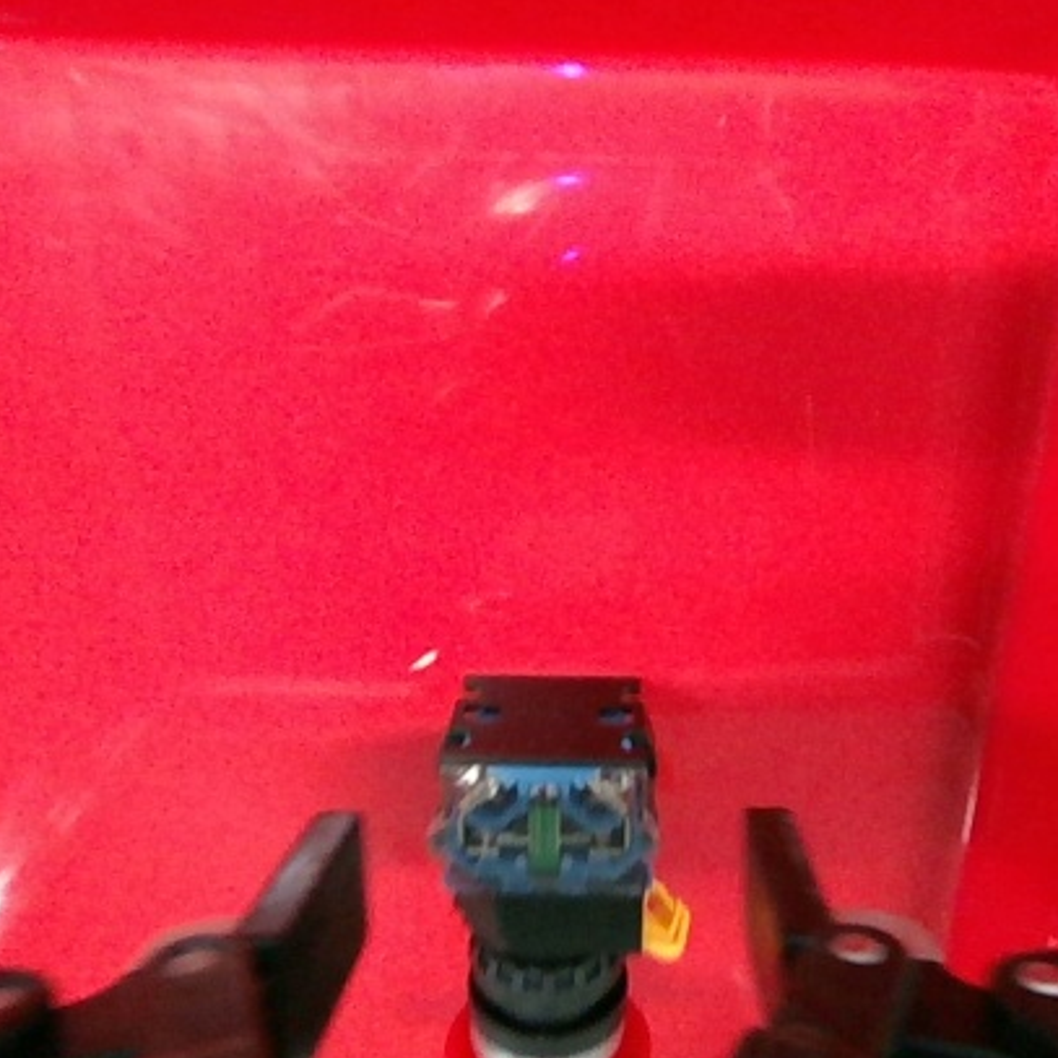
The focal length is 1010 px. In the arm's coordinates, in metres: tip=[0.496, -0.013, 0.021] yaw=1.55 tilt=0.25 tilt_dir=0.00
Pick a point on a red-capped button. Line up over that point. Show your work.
Red-capped button: pixel (547, 853)
Going straight down, the gripper lands at: (555, 901)
Gap right in the image: about 0.000 m
Gap up in the image: about 0.010 m
Image right, in the arm's axes = (cos(yaw), sin(yaw)) = (cos(1.55), sin(1.55)) = (0.021, 1.000)
Image up, in the arm's axes = (-sin(yaw), cos(yaw)) = (-1.000, 0.021)
Move = gap right * image right + gap up * image up = 0.000 * (0.021, 1.000) + 0.010 * (-1.000, 0.021) = (-0.010, 0.000) m
New position = tip + move = (0.496, -0.013) + (-0.010, 0.000) = (0.486, -0.013) m
Distance to move = sqrt((-0.010)^2 + 0.000^2) = 0.010 m
Lined up before the move (within 0.02 m)? 0.010 < 0.02, so yes
